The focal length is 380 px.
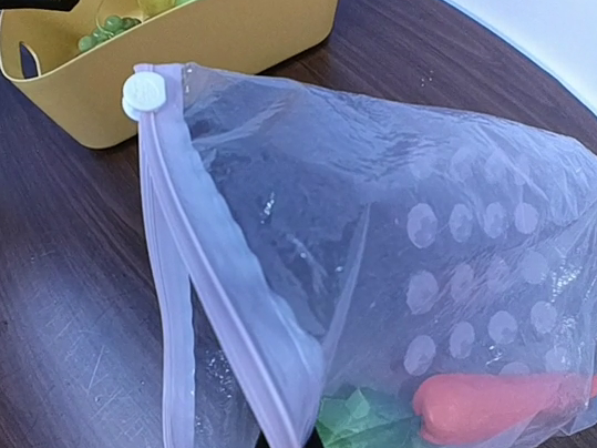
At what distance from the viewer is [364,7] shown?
1.248 feet

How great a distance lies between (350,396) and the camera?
243mm

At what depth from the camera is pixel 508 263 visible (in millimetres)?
285

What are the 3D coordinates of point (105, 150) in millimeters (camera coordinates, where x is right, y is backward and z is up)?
(-177, -310, 68)

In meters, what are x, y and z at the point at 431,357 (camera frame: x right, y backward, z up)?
(0.101, -0.261, -0.101)

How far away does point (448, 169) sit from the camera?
12.17 inches

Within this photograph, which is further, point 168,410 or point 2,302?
point 2,302

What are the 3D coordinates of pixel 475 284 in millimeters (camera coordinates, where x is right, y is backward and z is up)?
(143, -279, -48)

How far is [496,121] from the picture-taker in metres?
0.320

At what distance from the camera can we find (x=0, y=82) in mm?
363

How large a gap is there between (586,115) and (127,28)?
49.9 centimetres

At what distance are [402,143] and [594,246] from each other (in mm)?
218

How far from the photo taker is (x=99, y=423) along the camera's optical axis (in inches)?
8.74

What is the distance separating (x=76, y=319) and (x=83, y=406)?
0.223 ft

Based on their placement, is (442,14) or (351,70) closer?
(351,70)

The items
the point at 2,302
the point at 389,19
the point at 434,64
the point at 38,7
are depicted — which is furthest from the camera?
the point at 389,19

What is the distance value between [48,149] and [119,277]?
6.69 inches

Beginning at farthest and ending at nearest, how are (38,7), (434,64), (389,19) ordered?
(389,19)
(434,64)
(38,7)

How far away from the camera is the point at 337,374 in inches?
9.62

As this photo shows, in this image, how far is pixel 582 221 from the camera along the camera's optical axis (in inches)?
11.64

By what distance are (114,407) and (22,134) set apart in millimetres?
300

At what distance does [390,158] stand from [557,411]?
10.13 inches

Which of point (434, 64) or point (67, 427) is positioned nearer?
point (67, 427)
